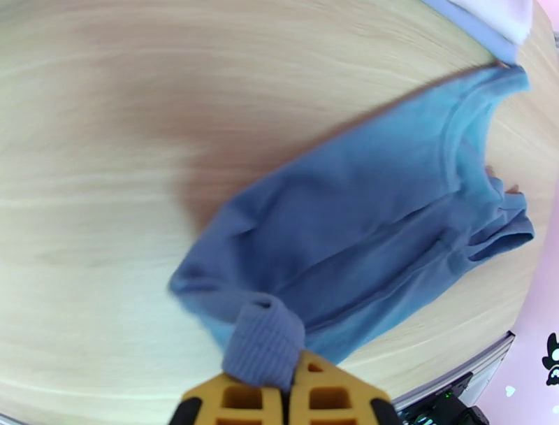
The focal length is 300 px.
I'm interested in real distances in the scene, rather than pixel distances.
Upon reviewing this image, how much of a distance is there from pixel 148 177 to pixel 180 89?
5.4 centimetres

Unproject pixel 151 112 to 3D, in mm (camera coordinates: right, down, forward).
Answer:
(-75, -60, 146)

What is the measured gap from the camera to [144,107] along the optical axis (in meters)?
0.144

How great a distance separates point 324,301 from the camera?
0.214 metres

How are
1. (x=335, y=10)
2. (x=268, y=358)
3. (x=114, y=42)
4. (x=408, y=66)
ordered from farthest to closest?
(x=408, y=66), (x=335, y=10), (x=114, y=42), (x=268, y=358)

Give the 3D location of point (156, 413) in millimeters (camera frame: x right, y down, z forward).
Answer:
(-120, 184, 209)

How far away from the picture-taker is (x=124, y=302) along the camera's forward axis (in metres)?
0.172

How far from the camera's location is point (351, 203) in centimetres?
19.5

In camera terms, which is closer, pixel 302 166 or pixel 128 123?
pixel 128 123

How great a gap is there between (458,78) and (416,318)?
0.807 ft

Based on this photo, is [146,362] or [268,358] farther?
[146,362]

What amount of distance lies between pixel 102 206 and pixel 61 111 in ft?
0.217

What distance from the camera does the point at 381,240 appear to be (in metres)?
0.214

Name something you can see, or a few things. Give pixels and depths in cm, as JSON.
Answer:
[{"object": "cloth", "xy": [363, 224], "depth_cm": 20.1}]

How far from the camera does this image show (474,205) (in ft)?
0.806

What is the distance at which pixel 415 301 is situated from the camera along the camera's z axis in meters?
0.253

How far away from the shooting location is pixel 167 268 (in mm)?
176

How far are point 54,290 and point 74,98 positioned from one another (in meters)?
0.129
